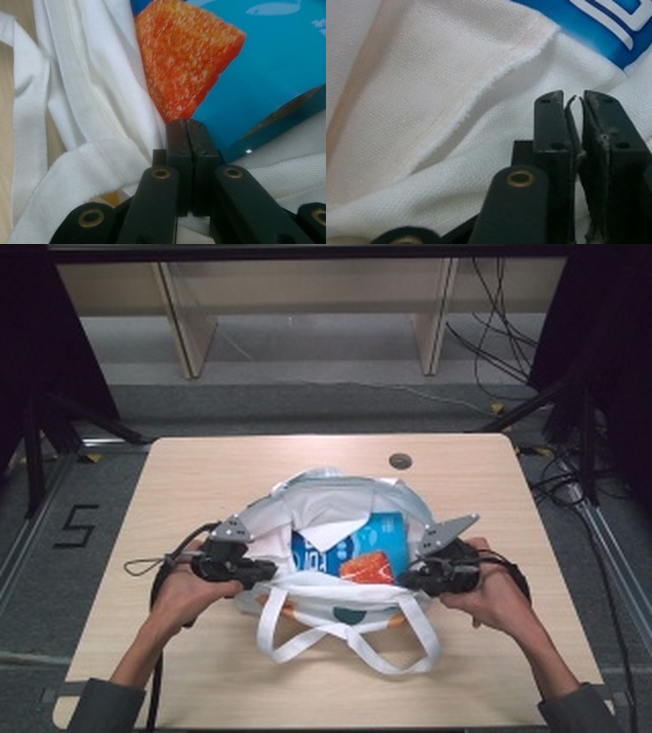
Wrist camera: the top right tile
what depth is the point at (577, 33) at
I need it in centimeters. 13 centimeters.
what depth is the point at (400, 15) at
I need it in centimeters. 13 centimeters.
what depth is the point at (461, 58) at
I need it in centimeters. 13 centimeters.
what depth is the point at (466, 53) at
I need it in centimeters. 13 centimeters.
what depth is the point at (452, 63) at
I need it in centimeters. 13 centimeters.
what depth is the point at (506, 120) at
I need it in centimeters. 11 centimeters.
